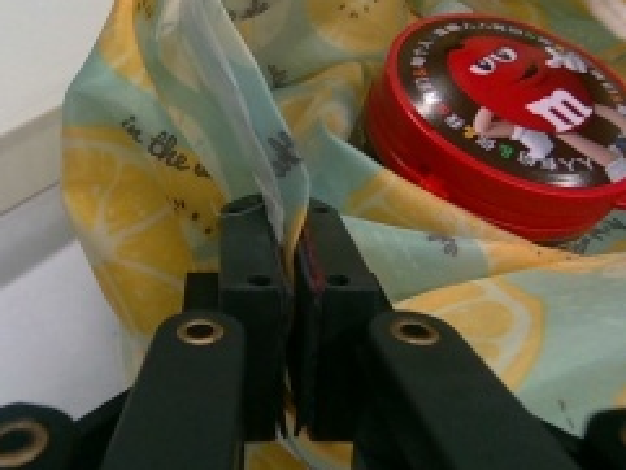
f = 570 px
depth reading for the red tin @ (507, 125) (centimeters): 13.2
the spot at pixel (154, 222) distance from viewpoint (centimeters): 10.4
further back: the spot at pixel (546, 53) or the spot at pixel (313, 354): spot at pixel (546, 53)
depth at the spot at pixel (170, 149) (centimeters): 9.8
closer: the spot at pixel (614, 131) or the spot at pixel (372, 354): spot at pixel (372, 354)
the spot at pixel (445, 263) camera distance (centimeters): 10.2
